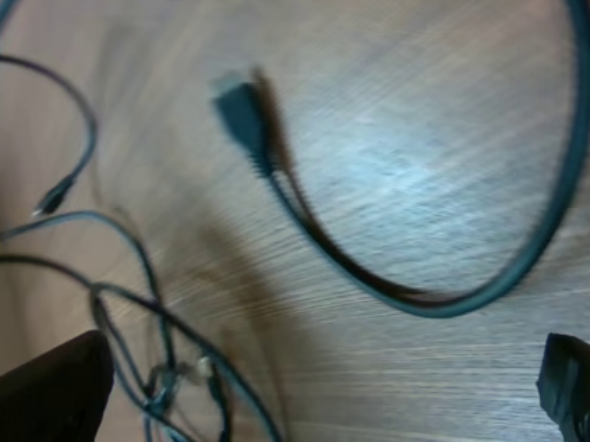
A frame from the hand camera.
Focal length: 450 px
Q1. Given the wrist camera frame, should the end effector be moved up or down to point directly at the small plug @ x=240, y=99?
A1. up

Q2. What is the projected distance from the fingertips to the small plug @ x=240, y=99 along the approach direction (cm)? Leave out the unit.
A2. 13.4

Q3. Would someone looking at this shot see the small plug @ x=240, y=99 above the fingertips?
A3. yes

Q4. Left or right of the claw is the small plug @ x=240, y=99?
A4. left

